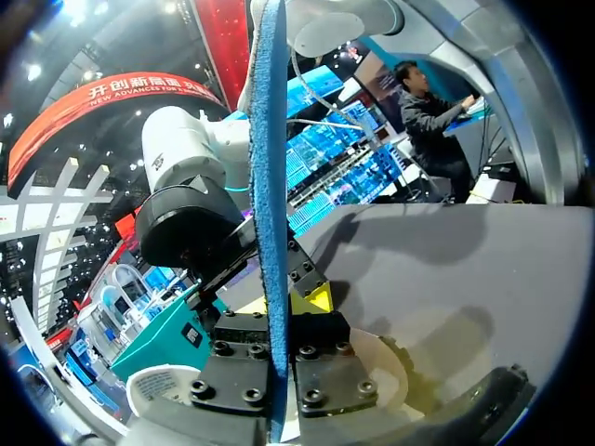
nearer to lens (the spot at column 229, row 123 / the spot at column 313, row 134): the spot at column 229, row 123
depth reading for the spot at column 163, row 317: 59.6 cm
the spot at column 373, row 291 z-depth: 26.8 cm
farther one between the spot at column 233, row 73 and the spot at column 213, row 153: the spot at column 233, row 73
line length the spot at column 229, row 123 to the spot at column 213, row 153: 10.5 cm
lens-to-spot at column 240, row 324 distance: 7.6 cm
